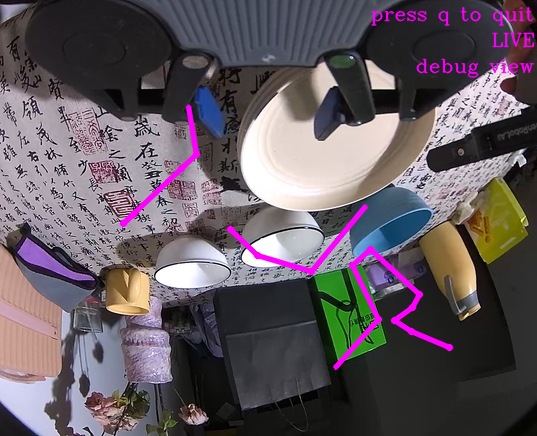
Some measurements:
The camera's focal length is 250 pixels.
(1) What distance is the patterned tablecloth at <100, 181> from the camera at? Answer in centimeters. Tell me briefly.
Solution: Looks like 24.0 cm.
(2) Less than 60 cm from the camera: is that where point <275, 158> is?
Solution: yes
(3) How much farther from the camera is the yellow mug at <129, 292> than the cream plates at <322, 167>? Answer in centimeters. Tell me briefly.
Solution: 9.8 cm.
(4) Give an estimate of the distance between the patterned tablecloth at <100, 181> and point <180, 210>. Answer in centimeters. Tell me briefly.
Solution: approx 11.4 cm
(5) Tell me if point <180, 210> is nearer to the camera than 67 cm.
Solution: yes
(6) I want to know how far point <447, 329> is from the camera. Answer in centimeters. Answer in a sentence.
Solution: It's roughly 231.7 cm from the lens.
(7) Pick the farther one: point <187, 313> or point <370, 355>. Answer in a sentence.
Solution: Point <370, 355> is the more distant one.
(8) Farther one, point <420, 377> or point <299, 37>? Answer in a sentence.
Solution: That would be point <420, 377>.
